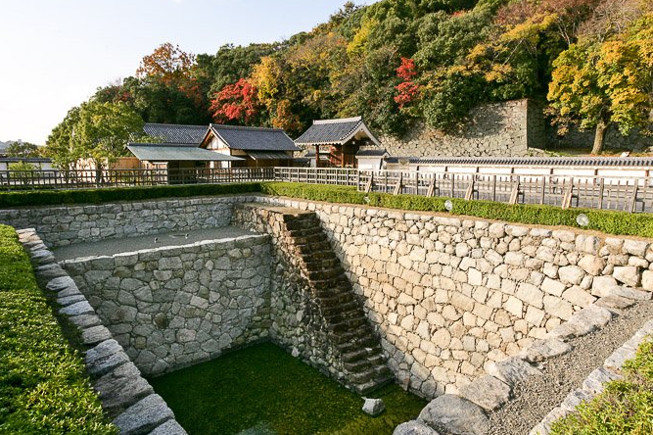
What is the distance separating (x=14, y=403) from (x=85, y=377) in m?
0.83

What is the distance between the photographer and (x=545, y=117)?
2955cm

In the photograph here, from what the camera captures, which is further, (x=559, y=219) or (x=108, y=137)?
(x=108, y=137)

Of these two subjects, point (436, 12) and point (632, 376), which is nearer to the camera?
point (632, 376)

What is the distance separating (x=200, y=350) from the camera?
11.9 metres

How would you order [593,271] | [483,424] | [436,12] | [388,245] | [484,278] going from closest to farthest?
1. [483,424]
2. [593,271]
3. [484,278]
4. [388,245]
5. [436,12]

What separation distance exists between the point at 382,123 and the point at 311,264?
2453 centimetres

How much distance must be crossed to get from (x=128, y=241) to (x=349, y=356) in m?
9.13

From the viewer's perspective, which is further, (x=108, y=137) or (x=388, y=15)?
(x=388, y=15)

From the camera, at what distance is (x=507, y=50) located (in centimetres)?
2894

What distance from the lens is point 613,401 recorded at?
121 inches

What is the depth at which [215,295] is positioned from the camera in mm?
12262

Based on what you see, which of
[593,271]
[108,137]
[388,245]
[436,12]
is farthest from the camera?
[436,12]

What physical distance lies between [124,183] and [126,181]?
17cm

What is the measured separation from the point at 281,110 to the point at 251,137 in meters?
14.0

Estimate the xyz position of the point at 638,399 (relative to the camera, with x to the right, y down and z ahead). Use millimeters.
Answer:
(2311, 1342, 2786)

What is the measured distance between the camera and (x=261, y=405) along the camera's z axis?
9.29 metres

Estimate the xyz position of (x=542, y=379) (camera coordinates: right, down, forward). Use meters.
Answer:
(2.76, 2.06, 4.85)

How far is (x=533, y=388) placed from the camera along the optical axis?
15.4 feet

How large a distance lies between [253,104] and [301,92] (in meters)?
5.66

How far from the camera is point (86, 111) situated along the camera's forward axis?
25070 mm

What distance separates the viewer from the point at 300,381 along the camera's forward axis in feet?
34.5

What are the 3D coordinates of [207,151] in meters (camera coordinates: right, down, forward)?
(-7.18, -4.00, 23.76)
